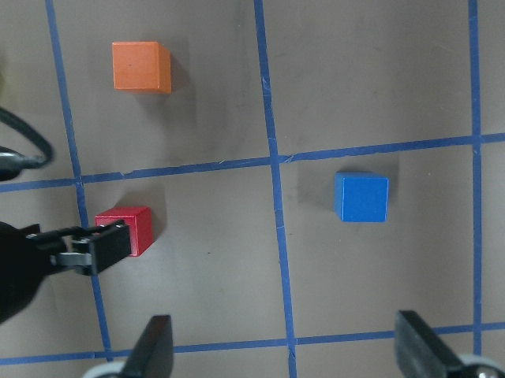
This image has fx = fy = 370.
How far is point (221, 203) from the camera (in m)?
0.46
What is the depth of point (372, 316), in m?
0.47
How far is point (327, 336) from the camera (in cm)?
47.5
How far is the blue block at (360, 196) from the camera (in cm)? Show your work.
Actual size: about 5.8 cm
Edge pixels: (334, 196), (387, 196)
Size in pixels = 387 - 334 = 53 px
Depth = focal length * actual size / size in pixels = 370 * 5.8 / 53 = 40.5 cm
